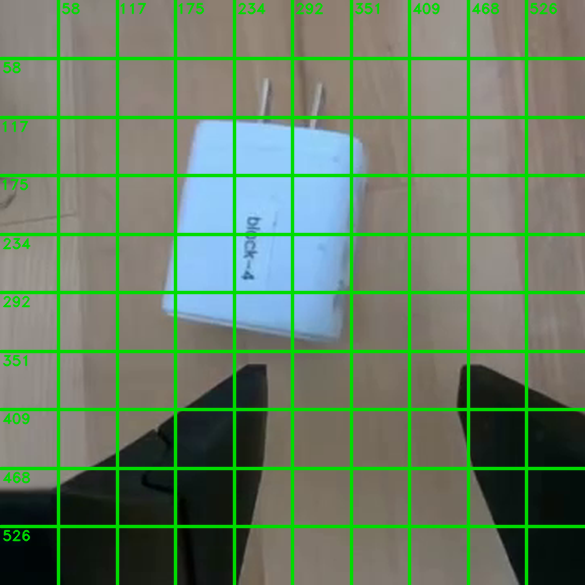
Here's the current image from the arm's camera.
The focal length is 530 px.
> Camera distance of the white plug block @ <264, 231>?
Roughly 0.110 m.
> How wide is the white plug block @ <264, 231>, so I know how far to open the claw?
Roughly 0.039 m.
